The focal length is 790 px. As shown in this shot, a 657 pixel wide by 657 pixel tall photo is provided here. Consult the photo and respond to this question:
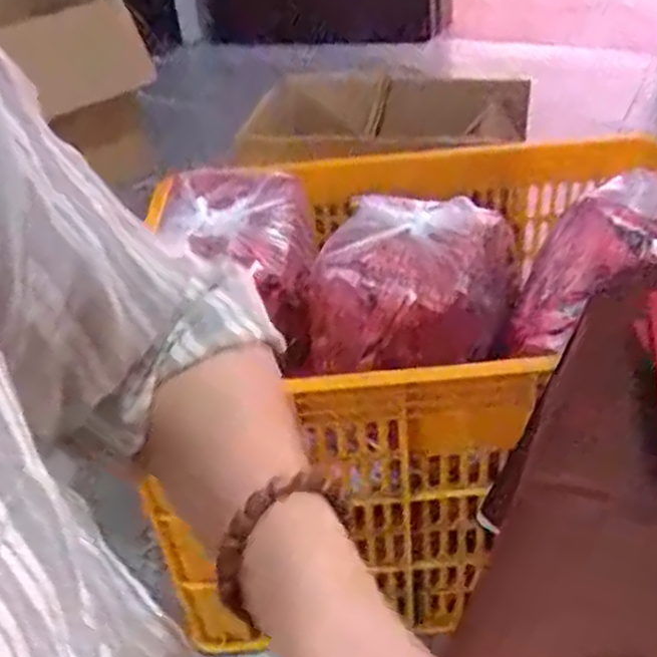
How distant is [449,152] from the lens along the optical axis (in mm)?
1091

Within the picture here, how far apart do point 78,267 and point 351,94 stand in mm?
1251

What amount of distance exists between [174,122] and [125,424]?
104.6 centimetres

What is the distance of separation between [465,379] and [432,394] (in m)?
0.034

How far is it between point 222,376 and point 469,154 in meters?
0.833

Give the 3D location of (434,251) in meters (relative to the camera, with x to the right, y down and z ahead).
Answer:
(0.103, -0.074, 0.764)

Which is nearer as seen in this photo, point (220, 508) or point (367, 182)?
point (220, 508)

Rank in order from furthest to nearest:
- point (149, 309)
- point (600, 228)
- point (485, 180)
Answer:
point (485, 180) > point (600, 228) > point (149, 309)

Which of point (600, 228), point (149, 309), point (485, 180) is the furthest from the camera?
point (485, 180)

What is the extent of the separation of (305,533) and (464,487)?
0.574 meters

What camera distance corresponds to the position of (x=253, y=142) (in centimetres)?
119.7

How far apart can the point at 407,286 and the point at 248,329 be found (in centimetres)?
42.7

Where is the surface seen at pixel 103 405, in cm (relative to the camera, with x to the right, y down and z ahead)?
(-9.1, 3.2, 32.2)

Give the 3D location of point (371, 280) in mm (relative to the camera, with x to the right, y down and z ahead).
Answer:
(42, -46, 759)

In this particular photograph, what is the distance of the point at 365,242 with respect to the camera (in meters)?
0.798

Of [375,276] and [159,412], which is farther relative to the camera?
[375,276]

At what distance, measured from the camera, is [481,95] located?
1303 millimetres

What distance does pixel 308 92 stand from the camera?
150.0cm

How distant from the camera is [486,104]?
1.293 metres

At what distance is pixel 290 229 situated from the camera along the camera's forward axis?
2.738 ft

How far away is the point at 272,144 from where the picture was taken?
3.859 feet

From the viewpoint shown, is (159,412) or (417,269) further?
(417,269)

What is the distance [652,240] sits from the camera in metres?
0.737
